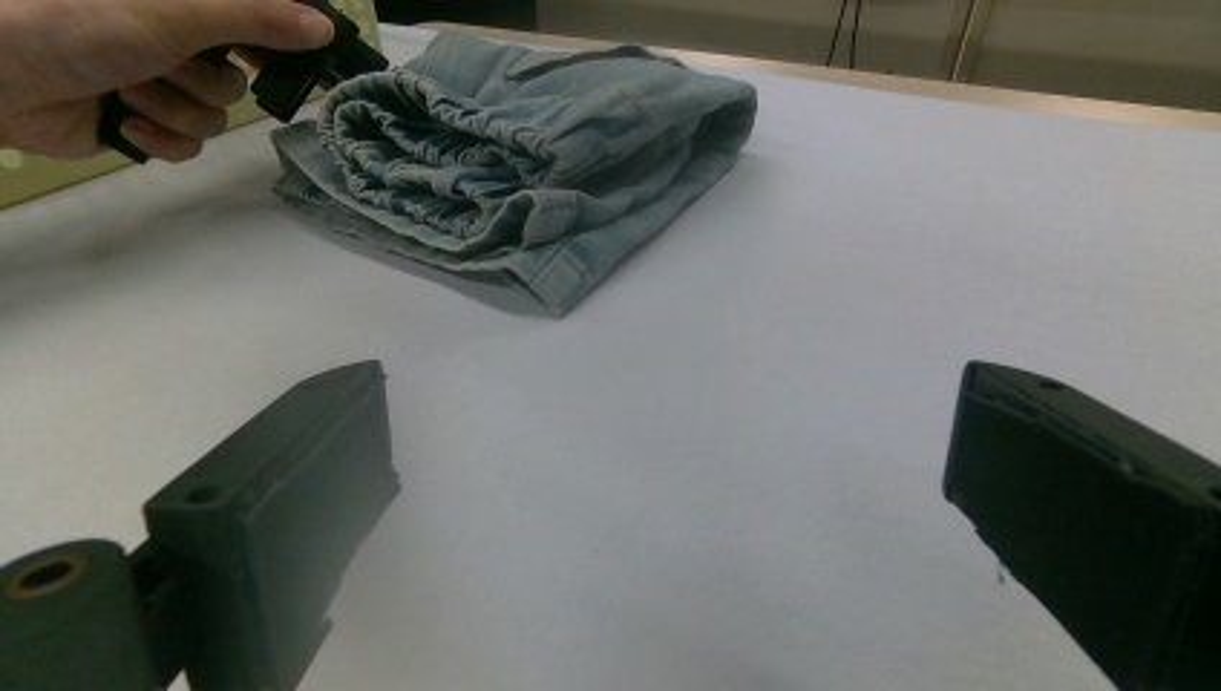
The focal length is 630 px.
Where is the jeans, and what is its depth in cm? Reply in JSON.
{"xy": [534, 159], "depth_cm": 24.0}
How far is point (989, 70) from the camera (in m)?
1.267
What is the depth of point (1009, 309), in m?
0.220
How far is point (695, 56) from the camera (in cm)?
52.9
